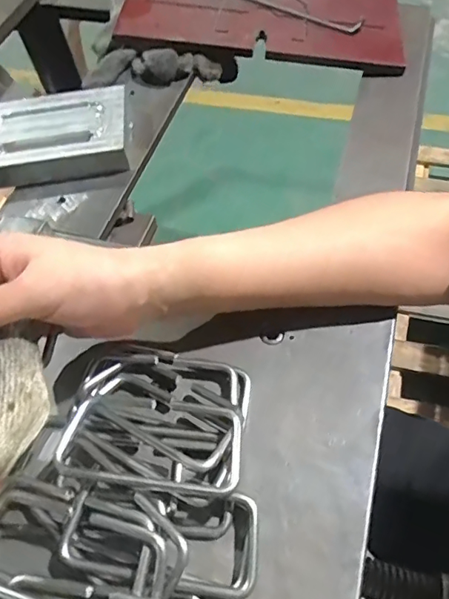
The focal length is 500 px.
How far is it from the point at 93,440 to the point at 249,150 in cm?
151.8

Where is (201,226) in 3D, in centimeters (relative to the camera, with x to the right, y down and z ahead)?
(-6.4, -21.1, 144.7)

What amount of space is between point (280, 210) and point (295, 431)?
3.994 feet

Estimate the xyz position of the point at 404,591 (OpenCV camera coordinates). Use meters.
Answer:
(0.150, 0.243, 0.417)

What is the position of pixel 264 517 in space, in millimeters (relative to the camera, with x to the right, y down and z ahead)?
(23, 124, 287)

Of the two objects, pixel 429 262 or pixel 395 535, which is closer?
pixel 429 262

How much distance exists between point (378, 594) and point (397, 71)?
498 mm

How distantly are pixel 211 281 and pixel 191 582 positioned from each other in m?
0.17

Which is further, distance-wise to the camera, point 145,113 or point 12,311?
point 145,113

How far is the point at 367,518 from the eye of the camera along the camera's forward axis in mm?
281

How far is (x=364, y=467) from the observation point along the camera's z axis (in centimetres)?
29.6

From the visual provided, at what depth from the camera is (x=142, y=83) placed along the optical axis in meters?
0.53

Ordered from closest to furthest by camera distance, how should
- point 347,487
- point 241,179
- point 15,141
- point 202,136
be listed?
point 347,487
point 15,141
point 241,179
point 202,136

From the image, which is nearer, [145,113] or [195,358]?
[195,358]

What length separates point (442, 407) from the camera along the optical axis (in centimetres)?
107.9

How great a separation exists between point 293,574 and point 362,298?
170 millimetres

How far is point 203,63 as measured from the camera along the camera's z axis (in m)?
0.53

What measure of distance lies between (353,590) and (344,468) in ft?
0.20

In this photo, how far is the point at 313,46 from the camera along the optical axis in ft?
1.73

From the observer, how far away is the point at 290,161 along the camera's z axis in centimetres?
165.3

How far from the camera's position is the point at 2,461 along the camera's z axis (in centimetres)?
27.6

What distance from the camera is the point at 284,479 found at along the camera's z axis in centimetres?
29.7

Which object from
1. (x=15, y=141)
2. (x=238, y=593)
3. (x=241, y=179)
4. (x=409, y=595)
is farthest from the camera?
(x=241, y=179)
